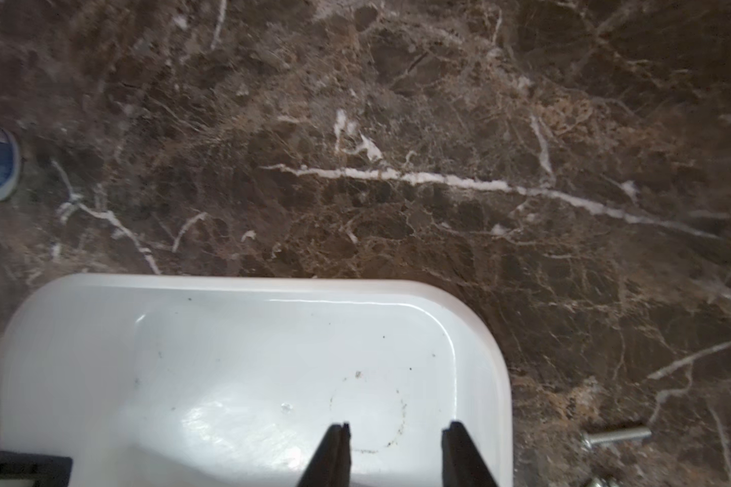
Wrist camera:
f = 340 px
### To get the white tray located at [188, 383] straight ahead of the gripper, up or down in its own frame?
For pointing at the white tray located at [188, 383], the required vertical shift in the gripper's frame is down.

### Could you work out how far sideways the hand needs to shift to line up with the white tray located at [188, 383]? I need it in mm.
Maybe 143 mm to the left.

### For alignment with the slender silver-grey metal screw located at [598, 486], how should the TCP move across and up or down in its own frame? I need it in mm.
Move the gripper 111 mm to the right and 100 mm down.

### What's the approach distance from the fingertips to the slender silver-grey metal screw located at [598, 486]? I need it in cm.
Approximately 5.0 cm.

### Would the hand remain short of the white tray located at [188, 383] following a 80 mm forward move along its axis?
Yep

